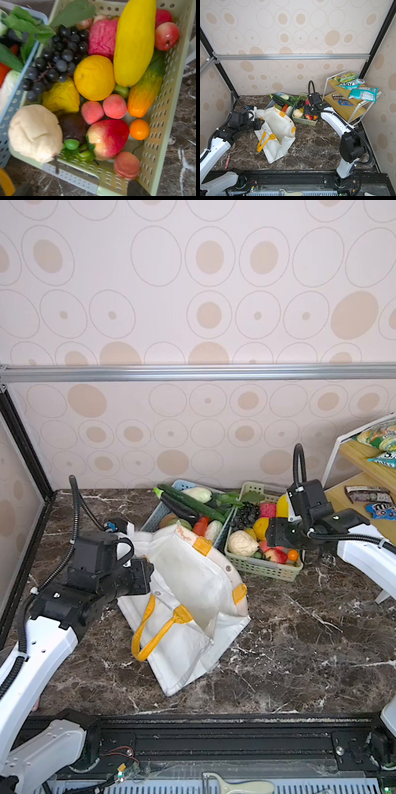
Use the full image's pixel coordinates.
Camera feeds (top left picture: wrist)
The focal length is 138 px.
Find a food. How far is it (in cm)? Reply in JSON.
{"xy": [94, 77], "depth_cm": 20.8}
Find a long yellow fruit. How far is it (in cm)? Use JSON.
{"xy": [135, 37], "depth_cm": 18.3}
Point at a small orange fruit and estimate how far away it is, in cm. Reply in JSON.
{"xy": [139, 130], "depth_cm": 22.2}
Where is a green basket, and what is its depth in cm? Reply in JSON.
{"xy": [158, 120], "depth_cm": 19.9}
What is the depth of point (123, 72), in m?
0.20
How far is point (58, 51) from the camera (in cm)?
22.8
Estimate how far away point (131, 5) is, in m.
0.19
